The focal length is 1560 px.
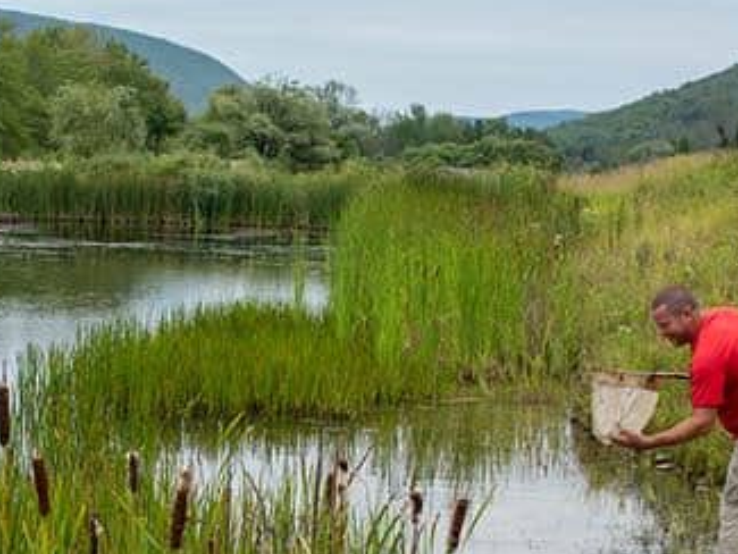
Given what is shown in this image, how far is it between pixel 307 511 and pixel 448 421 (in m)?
5.56

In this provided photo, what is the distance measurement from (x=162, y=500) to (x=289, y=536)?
508 mm

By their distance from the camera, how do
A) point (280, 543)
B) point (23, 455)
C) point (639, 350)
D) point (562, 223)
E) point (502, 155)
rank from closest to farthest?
point (280, 543) → point (23, 455) → point (639, 350) → point (562, 223) → point (502, 155)

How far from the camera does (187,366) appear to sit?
35.7ft

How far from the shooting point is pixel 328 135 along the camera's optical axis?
2960 inches

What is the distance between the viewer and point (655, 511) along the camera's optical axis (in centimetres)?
857

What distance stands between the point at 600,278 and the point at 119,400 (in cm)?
613

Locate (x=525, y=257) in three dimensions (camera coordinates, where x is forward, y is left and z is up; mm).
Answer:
(14990, -1451, 179)

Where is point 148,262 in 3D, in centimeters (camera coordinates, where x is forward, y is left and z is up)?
(2602, 370, 25)

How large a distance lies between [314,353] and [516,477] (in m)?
2.77

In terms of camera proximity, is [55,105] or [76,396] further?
[55,105]

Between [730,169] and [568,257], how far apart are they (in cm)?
736

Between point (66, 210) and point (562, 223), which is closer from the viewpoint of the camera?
point (562, 223)

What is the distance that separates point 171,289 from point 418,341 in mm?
8905

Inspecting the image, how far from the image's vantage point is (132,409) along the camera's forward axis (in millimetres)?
9371

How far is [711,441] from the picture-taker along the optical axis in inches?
373

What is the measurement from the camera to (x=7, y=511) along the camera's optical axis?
4.30 metres

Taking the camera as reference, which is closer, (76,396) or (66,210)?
(76,396)

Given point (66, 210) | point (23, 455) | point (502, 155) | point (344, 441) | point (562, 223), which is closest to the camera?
point (23, 455)

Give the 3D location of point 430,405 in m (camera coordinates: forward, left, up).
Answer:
(11.60, -0.44, -0.94)

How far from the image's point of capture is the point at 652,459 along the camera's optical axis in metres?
9.95

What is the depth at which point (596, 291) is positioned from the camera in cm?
1417

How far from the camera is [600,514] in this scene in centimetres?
848
